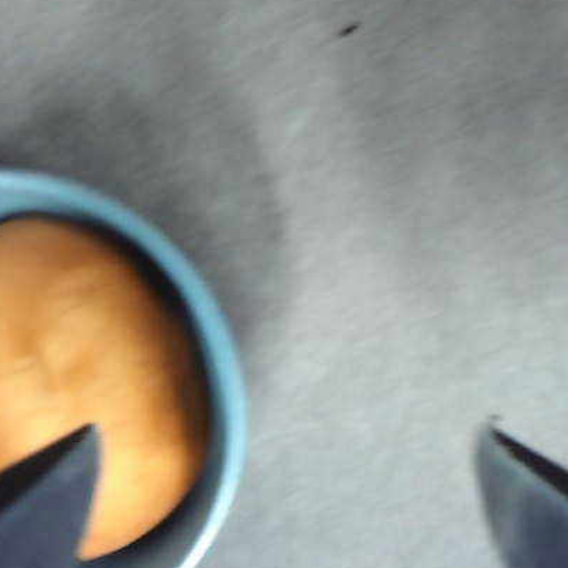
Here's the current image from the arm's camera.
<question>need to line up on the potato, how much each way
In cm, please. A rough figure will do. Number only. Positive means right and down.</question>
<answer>(-6, 0)</answer>
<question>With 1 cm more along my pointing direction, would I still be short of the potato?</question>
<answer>Yes</answer>
